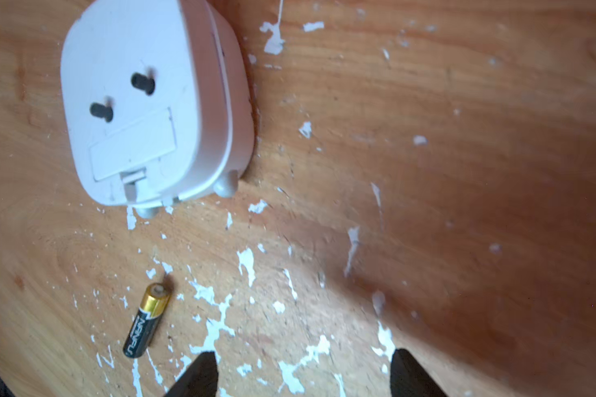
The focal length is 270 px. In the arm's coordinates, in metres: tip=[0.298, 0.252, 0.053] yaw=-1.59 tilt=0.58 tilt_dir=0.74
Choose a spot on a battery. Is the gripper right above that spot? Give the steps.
Battery: pixel (147, 322)
Going straight down, the gripper lands at: (341, 320)
Offset right in the image ≈ -0.121 m
Offset up in the image ≈ -0.019 m
Image right, in the arm's axes = (cos(yaw), sin(yaw)) = (cos(-1.59), sin(-1.59)) = (-0.019, -1.000)
Image up, in the arm's axes = (-sin(yaw), cos(yaw)) = (1.000, -0.019)
Move = offset right * image right + offset up * image up = -0.121 * (-0.019, -1.000) + (-0.019) * (1.000, -0.019) = (-0.017, 0.121) m
New position = tip + move = (0.298, 0.252) + (-0.017, 0.121) = (0.281, 0.373) m
Length of the move = sqrt((-0.017)^2 + 0.121^2) = 0.122 m
Lined up (within 0.02 m)? 0.122 >= 0.02, so no
